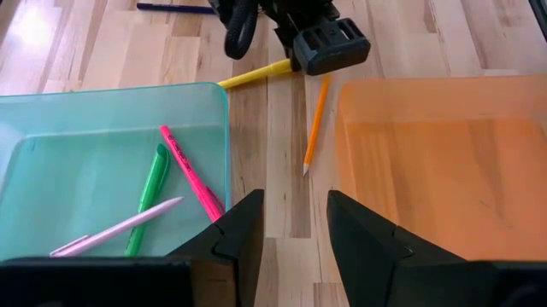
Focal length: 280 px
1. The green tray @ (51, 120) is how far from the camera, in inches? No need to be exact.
12 in
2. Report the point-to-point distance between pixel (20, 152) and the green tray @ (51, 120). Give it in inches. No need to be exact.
2 in
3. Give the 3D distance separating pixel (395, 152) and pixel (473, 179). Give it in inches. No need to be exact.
3 in
